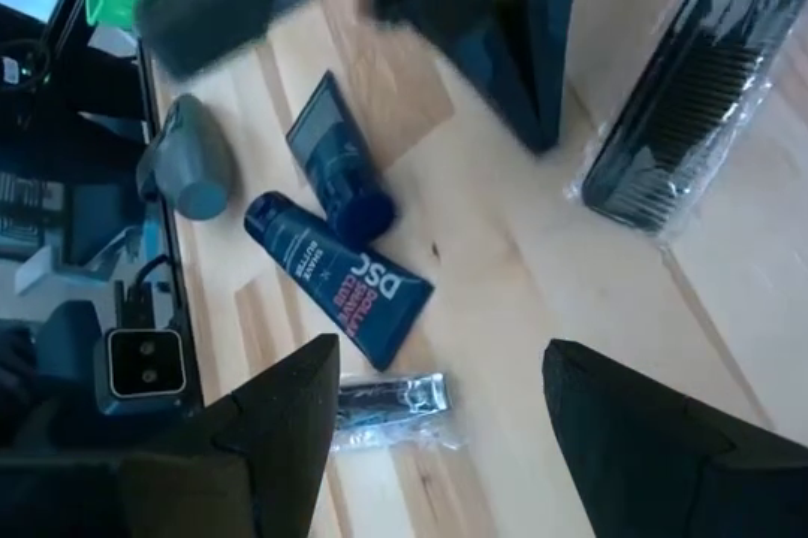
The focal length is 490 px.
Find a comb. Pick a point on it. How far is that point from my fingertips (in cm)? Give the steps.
Where the fingertips would meet: at (442, 353), depth ≈ 10.9 cm
Comb: at (683, 114), depth ≈ 14.9 cm
Forward = object depth − fingertip depth = 14.9 − 10.9 = 4.0 cm
Right of the fingertips ≈ 7.9 cm
Down from the fingertips ≈ -6.7 cm
Straight-line distance = √(forward² + right² + down²) = √(4.0² + 7.9² + (-6.7)²) = 11.1 cm
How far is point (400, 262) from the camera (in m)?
0.217
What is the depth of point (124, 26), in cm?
36.7
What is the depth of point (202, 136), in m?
0.295
